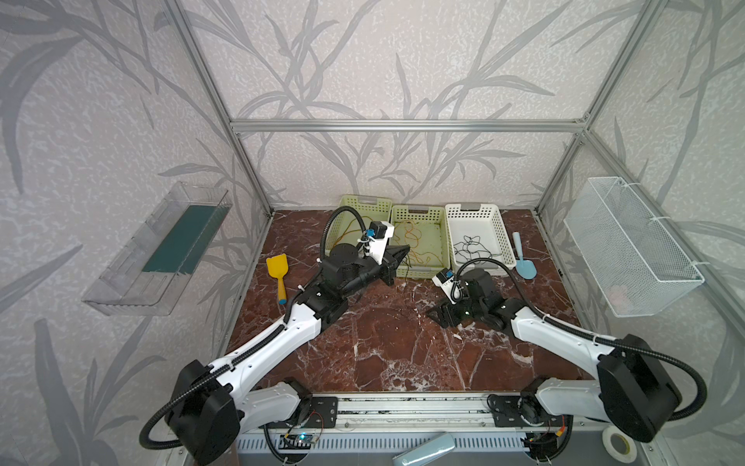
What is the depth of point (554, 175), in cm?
113.6
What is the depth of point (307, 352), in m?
0.85
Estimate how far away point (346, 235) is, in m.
1.15
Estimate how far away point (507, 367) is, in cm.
83.2
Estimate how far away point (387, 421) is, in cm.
74.1
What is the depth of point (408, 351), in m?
0.86
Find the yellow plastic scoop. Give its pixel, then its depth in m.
(278, 265), 1.042 m
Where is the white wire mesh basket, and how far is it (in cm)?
(631, 275), 78.7 cm
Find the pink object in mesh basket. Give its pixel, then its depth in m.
(619, 295), 0.743 m
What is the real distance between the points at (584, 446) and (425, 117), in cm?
102.3
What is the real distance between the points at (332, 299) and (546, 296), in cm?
77.3
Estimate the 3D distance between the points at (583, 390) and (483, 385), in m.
0.31
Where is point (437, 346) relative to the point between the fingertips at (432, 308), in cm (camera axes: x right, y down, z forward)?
1.9, 12.0, 1.8
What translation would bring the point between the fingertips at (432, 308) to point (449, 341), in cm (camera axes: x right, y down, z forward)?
5.6, 11.0, 2.7
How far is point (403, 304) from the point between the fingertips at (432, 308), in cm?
13.3
